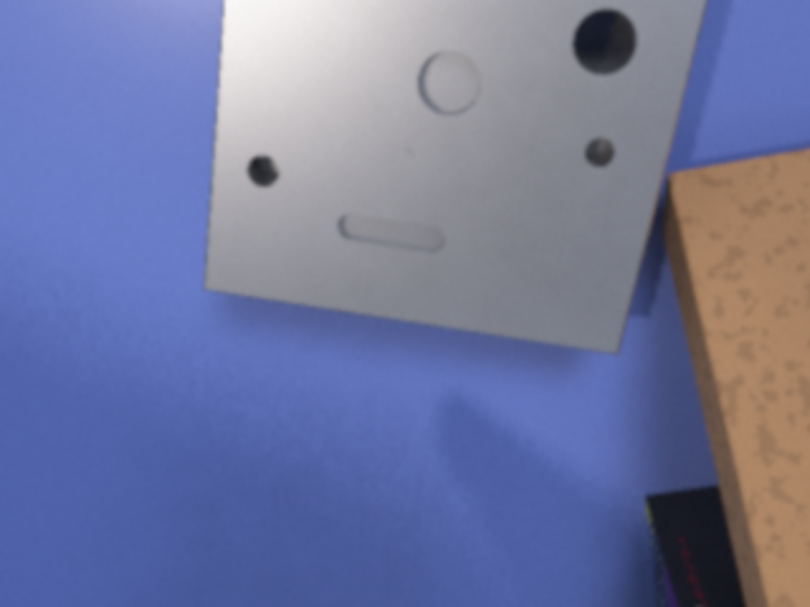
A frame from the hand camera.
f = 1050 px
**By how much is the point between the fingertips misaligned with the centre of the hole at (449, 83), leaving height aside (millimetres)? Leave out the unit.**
55

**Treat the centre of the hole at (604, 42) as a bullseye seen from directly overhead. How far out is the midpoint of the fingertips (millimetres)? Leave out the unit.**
65

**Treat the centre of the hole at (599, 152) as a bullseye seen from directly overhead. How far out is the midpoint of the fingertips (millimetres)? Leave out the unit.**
48

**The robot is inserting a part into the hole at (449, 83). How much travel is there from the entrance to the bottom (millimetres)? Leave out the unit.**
4

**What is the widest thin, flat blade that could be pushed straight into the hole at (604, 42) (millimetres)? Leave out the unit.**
11

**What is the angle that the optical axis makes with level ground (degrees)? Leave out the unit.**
69

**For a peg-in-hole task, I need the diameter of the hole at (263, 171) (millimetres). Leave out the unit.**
6

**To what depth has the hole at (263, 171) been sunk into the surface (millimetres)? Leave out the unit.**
11

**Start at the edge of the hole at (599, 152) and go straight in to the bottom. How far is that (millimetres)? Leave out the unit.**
10

